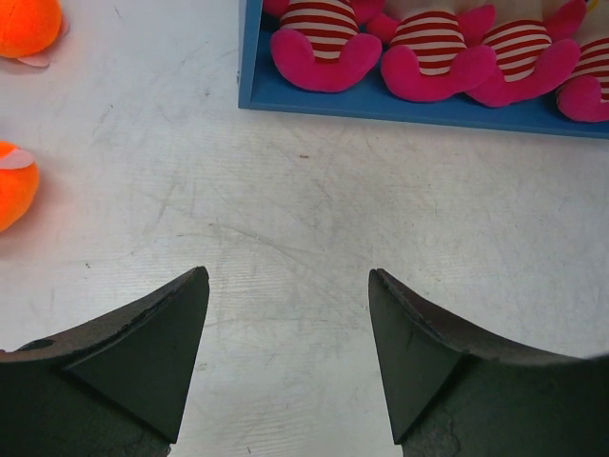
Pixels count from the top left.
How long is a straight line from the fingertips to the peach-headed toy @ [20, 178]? 27.9 cm
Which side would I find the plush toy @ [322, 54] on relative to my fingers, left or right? Right
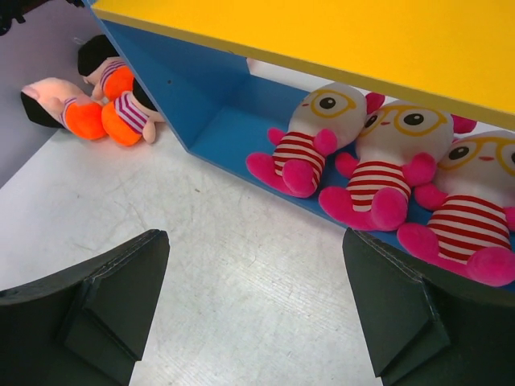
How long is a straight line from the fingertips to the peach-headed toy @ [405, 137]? 29.9 cm
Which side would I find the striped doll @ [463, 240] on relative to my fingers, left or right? Right
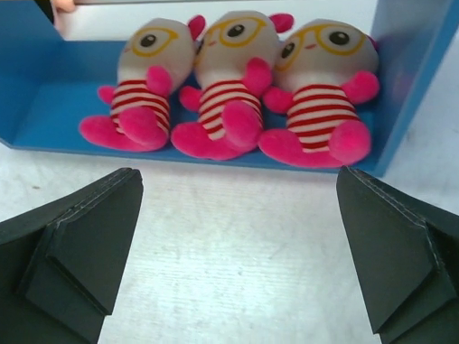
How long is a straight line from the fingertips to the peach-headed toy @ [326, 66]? 27.0 cm
